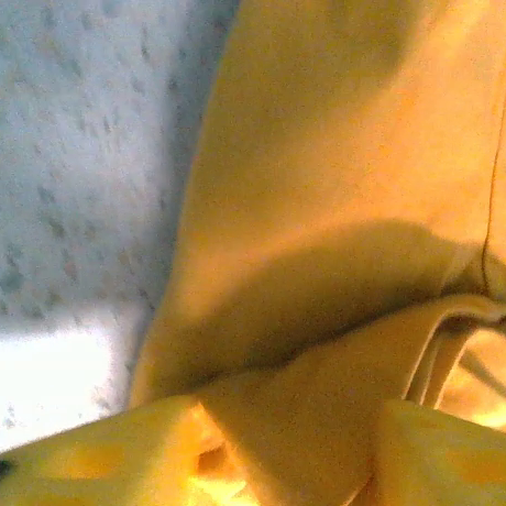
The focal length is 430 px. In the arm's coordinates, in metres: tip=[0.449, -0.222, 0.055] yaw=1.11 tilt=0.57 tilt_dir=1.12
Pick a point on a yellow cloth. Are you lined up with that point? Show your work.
Yellow cloth: pixel (408, 186)
Going straight down, the gripper lands at: (284, 420)
Gap right in the picture ≈ 0.058 m
Gap up in the picture ≈ 0.037 m
Picture right, in the arm's axes = (cos(yaw), sin(yaw)) = (cos(1.11), sin(1.11)) = (0.445, 0.896)
Picture up, in the arm's axes = (-sin(yaw), cos(yaw)) = (-0.896, 0.445)
Move = gap right * picture right + gap up * picture up = 0.058 * (0.445, 0.896) + 0.037 * (-0.896, 0.445) = (-0.007, 0.068) m
Target = tip + move = (0.449, -0.222) + (-0.007, 0.068) = (0.442, -0.154) m
Length of the move = sqrt((-0.007)^2 + 0.068^2) = 0.068 m
Lined up (within 0.02 m)? 0.068 >= 0.02, so no
